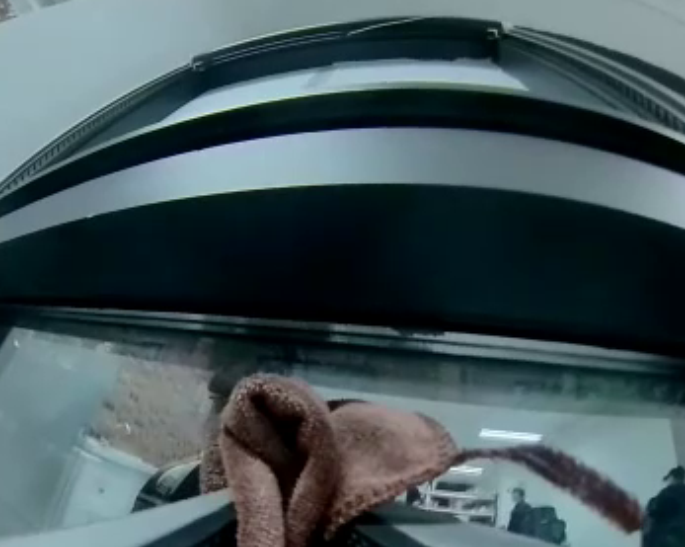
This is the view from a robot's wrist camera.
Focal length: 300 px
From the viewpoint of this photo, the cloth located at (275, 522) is 6.4 centimetres away.
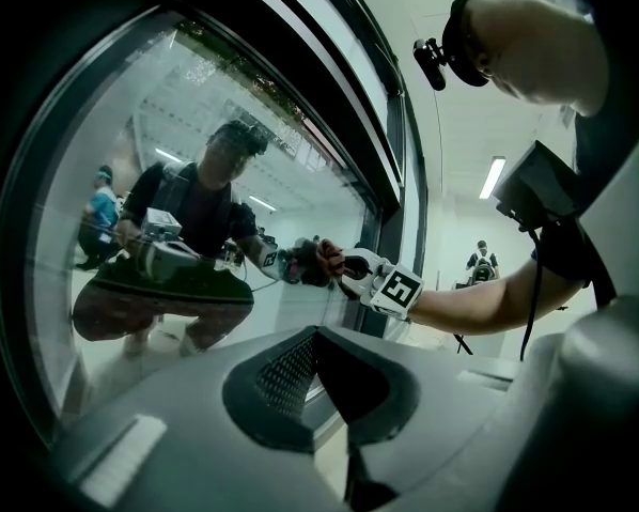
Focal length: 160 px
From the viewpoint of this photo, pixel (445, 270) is 255.6 centimetres away.
